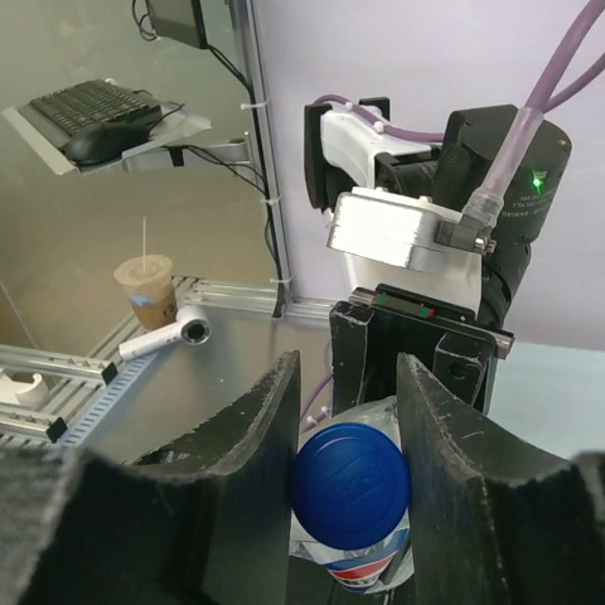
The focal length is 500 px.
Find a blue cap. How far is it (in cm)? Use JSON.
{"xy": [351, 469], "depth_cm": 11.1}
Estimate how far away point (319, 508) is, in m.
0.109
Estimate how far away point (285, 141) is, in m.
0.800
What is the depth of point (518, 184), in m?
0.238
